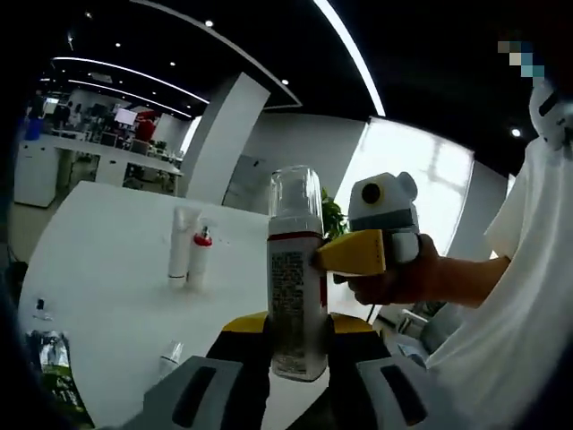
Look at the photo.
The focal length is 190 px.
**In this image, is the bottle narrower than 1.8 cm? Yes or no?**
no

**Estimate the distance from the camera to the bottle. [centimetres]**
about 9.1 cm

